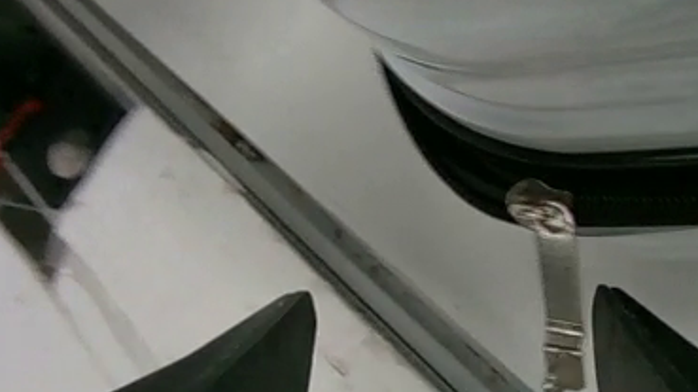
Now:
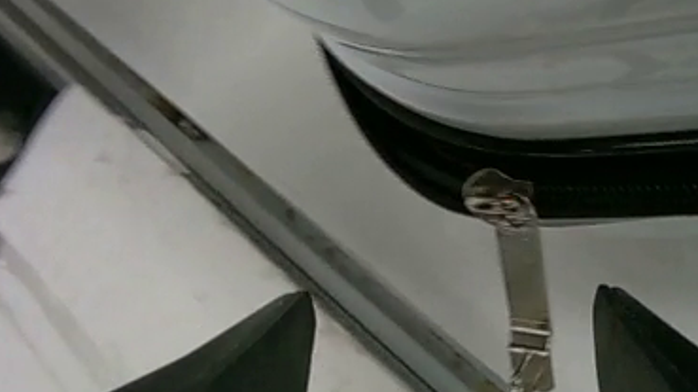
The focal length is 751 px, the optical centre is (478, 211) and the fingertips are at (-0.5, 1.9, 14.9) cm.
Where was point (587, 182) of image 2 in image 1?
[620, 192]
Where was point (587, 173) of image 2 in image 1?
[619, 183]
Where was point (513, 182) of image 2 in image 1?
[553, 192]
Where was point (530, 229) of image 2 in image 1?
[567, 236]
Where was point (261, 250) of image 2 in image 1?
[310, 265]
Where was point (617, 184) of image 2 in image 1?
[647, 194]
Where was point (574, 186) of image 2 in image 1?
[608, 196]
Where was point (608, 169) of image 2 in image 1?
[638, 180]
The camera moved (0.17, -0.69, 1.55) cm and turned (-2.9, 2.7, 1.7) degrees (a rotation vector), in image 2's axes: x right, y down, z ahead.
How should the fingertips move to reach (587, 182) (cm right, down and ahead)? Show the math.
In image 1: (620, 192)
Lens distortion: small
With the camera's turn undone = (620, 192) rotated by (2.9, -2.7, -1.7) degrees = (583, 151)
Disparity in y = 151 - 182 = -31 px
Pixels from centre = 151 - 211 = -60 px
Depth = (focal length · move down - pixels from centre · move ahead) / disparity = (751 · (-0.69) - (-60) · 1.55) / (-31) = (-518.19 - (-93)) / (-31) = -425.19 / (-31) = 13.7 cm
Right of the camera = (x - centre x) · depth / focal length = (587 - 478) · 13.7 / 751 = 2.0 cm
Down from the camera = (y - centre y) · depth / focal length = (182 - 211) · 13.7 / 751 = -0.5 cm
From the fingertips = (right, down, depth) - fingertips = (2.0, -0.5, 13.7) - (-0.5, 1.9, 14.9) = (2.5, -2.4, -1.2) cm
Is that point where the fingertips would close? no
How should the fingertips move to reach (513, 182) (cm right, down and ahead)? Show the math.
In image 1: (553, 192)
Lens distortion: small
With the camera's turn undone = (553, 192) rotated by (2.9, -2.7, -1.7) degrees = (516, 152)
Disparity in y = 152 - 182 = -30 px
Pixels from centre = 152 - 211 = -59 px
Depth = (focal length · move down - pixels from centre · move ahead) / disparity = (751 · (-0.69) - (-59) · 1.55) / (-30) = (-518.19 - (-91.45)) / (-30) = -426.74 / (-30) = 14.2 cm
Right of the camera = (x - centre x) · depth / focal length = (513 - 478) · 14.2 / 751 = 0.7 cm
Down from the camera = (y - centre y) · depth / focal length = (182 - 211) · 14.2 / 751 = -0.5 cm
From the fingertips = (right, down, depth) - fingertips = (0.7, -0.5, 14.2) - (-0.5, 1.9, 14.9) = (1.2, -2.4, -0.7) cm
Is that point where the fingertips would close? no
